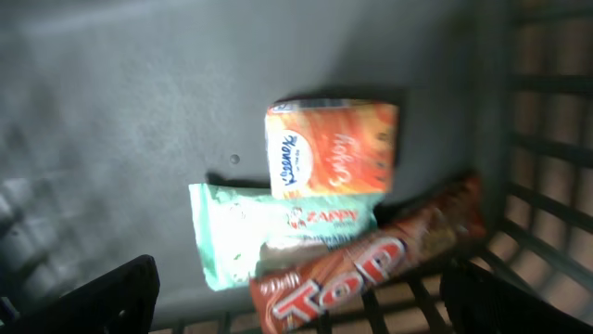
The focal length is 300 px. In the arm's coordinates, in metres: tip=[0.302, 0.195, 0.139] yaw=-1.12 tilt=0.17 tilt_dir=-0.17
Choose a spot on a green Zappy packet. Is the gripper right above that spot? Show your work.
Green Zappy packet: pixel (279, 233)
Going straight down, the gripper lands at: (283, 185)
Offset right in the image ≈ -0.003 m
Offset up in the image ≈ -0.040 m
Image right, in the arm's axes = (cos(yaw), sin(yaw)) = (cos(-1.12), sin(-1.12)) = (0.436, -0.900)
Image up, in the arm's axes = (-sin(yaw), cos(yaw)) = (0.900, 0.436)
Move = offset right × image right + offset up × image up = -0.003 × (0.436, -0.900) + (-0.040) × (0.900, 0.436) = (-0.037, -0.015) m
Target = tip + move = (0.302, 0.195) + (-0.037, -0.015) = (0.265, 0.180) m
Length of the move = √((-0.037)² + (-0.015)²) = 0.040 m
Lined up (within 0.02 m)? 0.040 ≥ 0.02, so no
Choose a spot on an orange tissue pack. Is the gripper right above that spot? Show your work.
Orange tissue pack: pixel (333, 149)
Going straight down, the gripper lands at: (283, 185)
Offset right in the image ≈ 0.026 m
Offset up in the image ≈ 0.021 m
Image right, in the arm's axes = (cos(yaw), sin(yaw)) = (cos(-1.12), sin(-1.12)) = (0.436, -0.900)
Image up, in the arm's axes = (-sin(yaw), cos(yaw)) = (0.900, 0.436)
Move = offset right × image right + offset up × image up = 0.026 × (0.436, -0.900) + 0.021 × (0.900, 0.436) = (0.030, -0.014) m
Target = tip + move = (0.302, 0.195) + (0.030, -0.014) = (0.332, 0.181) m
Length of the move = √(0.030² + (-0.014)²) = 0.033 m
Lined up (within 0.02 m)? 0.033 ≥ 0.02, so no
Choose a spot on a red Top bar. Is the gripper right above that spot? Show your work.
Red Top bar: pixel (371, 270)
Going straight down, the gripper lands at: (283, 185)
Offset right in the image ≈ 0.054 m
Offset up in the image ≈ -0.058 m
Image right, in the arm's axes = (cos(yaw), sin(yaw)) = (cos(-1.12), sin(-1.12)) = (0.436, -0.900)
Image up, in the arm's axes = (-sin(yaw), cos(yaw)) = (0.900, 0.436)
Move = offset right × image right + offset up × image up = 0.054 × (0.436, -0.900) + (-0.058) × (0.900, 0.436) = (-0.029, -0.074) m
Target = tip + move = (0.302, 0.195) + (-0.029, -0.074) = (0.273, 0.121) m
Length of the move = √((-0.029)² + (-0.074)²) = 0.079 m
Lined up (within 0.02 m)? 0.079 ≥ 0.02, so no
